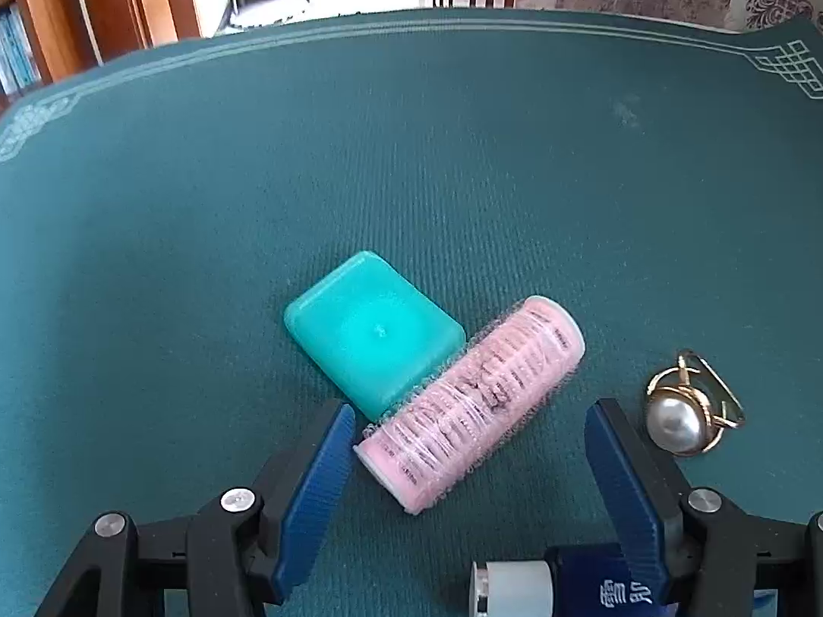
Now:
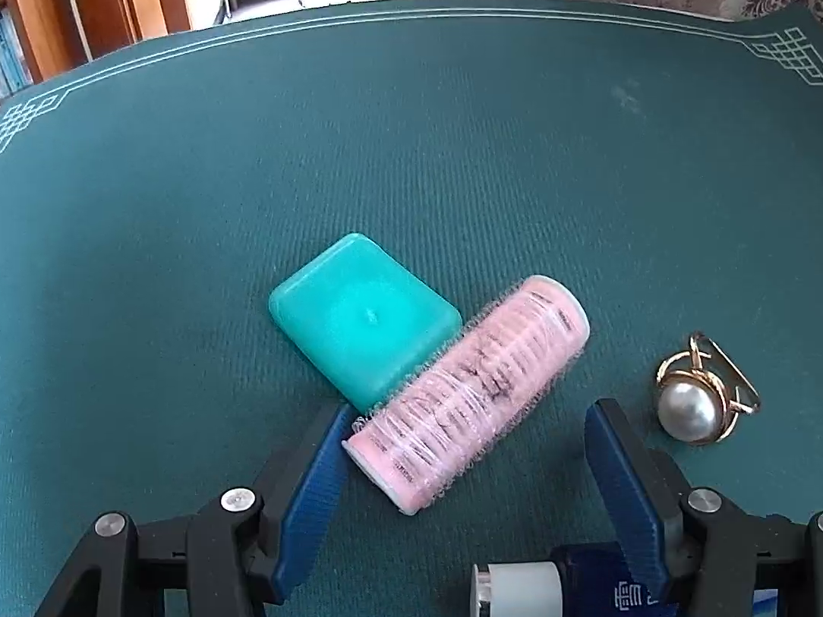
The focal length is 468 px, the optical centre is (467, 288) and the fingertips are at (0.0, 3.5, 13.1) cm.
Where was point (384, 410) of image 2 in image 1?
[392, 419]
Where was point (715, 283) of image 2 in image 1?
[707, 300]
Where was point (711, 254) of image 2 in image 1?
[704, 271]
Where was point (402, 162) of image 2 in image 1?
[410, 177]
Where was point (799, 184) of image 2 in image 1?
[795, 200]
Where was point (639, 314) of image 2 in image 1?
[633, 330]
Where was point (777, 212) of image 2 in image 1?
[771, 228]
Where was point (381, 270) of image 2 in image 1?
[390, 287]
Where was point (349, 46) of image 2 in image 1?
[358, 58]
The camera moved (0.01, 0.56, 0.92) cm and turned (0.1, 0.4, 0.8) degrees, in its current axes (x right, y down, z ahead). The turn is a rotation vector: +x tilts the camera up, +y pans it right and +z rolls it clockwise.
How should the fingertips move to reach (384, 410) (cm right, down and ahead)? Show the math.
Same point in image 1: (392, 419)
Lens distortion: too large to triangulate
Estimated depth ≈ 10.6 cm
Right of the camera = (x − centre x) × depth / focal length = (384 − 467) × 10.6 / 468 = -1.9 cm
Down from the camera = (y − centre y) × depth / focal length = (410 − 288) × 10.6 / 468 = 2.8 cm
Offset = (right, down, depth) − fingertips = (-1.9, 2.8, 10.6) − (0.0, 3.5, 13.1) = (-1.9, -0.7, -2.5) cm
Would closing now pinch that exact spot? maybe
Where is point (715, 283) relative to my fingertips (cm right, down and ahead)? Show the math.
Same point in image 1: (707, 300)
Lens distortion: too large to triangulate
Estimated depth ≈ 16.2 cm
Right of the camera ≈ 9.6 cm
Down from the camera ≈ -0.2 cm
Offset = (right, down, depth) − fingertips = (9.6, -0.2, 16.2) − (0.0, 3.5, 13.1) = (9.6, -3.7, 3.1) cm
Would closing now pinch that exact spot? no
